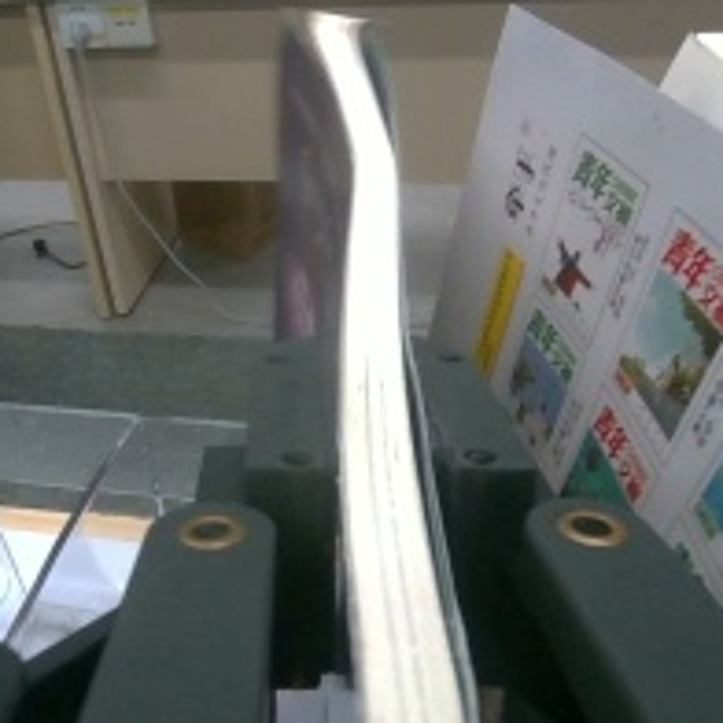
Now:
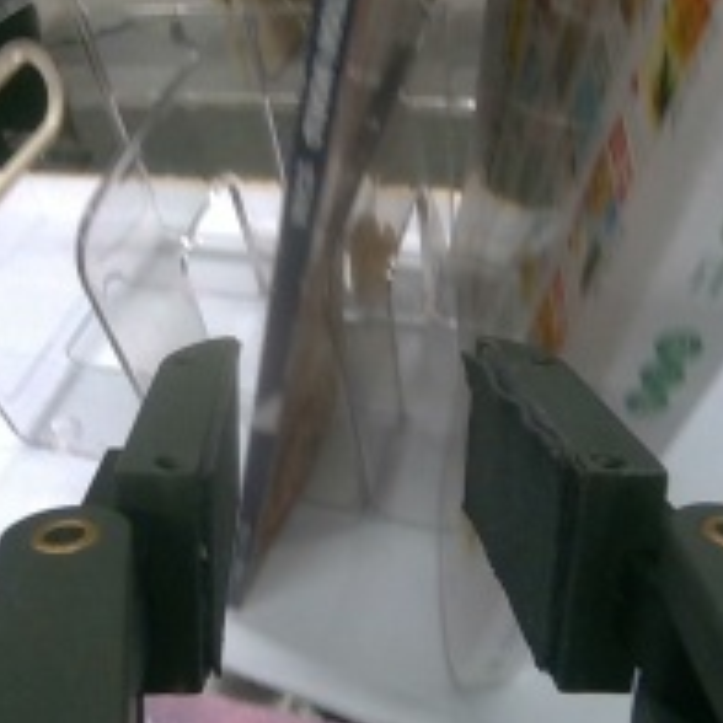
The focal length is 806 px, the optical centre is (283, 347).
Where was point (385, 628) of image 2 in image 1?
out of view
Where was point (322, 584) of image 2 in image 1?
out of view
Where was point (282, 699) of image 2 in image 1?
out of view
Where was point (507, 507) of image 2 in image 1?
on the gripper
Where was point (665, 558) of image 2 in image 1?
on the gripper
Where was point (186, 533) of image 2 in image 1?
on the gripper
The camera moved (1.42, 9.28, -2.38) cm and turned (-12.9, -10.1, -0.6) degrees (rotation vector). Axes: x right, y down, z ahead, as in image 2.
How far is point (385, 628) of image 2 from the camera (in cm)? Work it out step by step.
Match in image 1: out of view, so can't triangulate
Depth ≈ 26.3 cm
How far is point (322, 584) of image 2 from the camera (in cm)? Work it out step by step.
Match in image 1: out of view, so can't triangulate
Depth ≈ 27.8 cm
